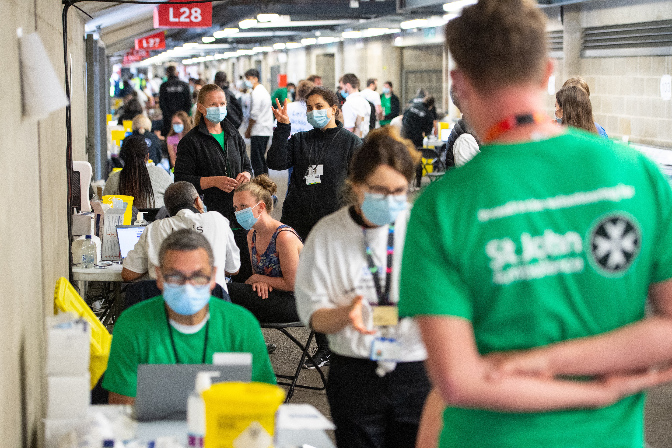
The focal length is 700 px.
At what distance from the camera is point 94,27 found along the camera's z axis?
366 inches

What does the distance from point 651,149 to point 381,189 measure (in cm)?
597

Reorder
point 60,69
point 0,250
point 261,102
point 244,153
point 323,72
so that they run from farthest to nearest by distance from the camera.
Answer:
point 323,72 > point 261,102 > point 244,153 > point 60,69 > point 0,250

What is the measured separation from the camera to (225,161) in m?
4.65

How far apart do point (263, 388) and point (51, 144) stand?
2060 millimetres

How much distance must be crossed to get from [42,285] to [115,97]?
845 inches

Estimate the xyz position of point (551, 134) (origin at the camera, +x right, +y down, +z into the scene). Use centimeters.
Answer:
(33, -14, 107)

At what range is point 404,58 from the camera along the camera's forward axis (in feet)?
66.0

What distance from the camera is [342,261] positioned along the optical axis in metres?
1.99

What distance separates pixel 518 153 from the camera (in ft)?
3.43

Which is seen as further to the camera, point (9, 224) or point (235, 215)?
point (235, 215)

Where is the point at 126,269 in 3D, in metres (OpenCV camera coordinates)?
(-1.15, 0.25, 3.86)

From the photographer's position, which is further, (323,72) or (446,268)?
(323,72)

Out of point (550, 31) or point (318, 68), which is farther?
point (318, 68)

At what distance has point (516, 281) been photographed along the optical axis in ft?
3.35

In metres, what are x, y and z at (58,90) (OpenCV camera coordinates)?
(-0.79, -0.38, 2.00)

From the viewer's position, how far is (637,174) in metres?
1.07

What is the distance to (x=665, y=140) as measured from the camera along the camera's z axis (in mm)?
8477

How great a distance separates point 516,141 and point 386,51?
19747 mm

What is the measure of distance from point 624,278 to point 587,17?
398 inches

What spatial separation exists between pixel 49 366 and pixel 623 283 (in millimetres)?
1563

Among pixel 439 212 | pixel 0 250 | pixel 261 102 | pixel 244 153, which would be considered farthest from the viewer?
pixel 261 102

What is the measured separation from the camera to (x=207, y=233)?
369 cm
